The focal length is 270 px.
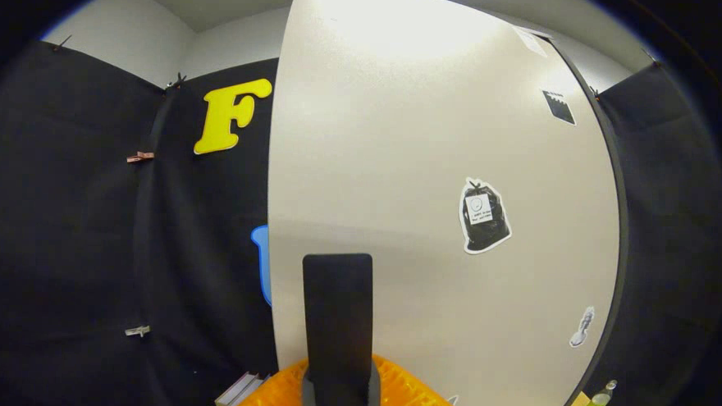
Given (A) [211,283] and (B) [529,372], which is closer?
(B) [529,372]

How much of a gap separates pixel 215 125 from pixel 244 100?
141 millimetres

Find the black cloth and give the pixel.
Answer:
(57, 249)

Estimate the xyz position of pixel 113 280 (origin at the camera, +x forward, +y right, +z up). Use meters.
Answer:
(0.582, -0.836, -0.253)

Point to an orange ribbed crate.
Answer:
(406, 397)

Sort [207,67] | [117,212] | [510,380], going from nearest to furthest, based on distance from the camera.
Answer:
[510,380], [117,212], [207,67]

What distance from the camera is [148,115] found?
770 mm

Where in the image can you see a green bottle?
(595, 405)

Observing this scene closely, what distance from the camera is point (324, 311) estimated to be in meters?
0.112

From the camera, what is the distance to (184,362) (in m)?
0.645

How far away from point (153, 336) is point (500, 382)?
1078 mm

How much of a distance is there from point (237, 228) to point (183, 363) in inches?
24.89

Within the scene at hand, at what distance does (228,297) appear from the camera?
2.364 ft

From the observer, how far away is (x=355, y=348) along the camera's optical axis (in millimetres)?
110

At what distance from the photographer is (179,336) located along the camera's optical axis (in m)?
0.669

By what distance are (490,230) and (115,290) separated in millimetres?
1046

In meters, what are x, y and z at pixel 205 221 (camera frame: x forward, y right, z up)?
(0.766, -0.500, -0.053)

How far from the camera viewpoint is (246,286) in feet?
2.403

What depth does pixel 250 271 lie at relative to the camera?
0.743 metres

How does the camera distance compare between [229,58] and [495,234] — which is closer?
[495,234]
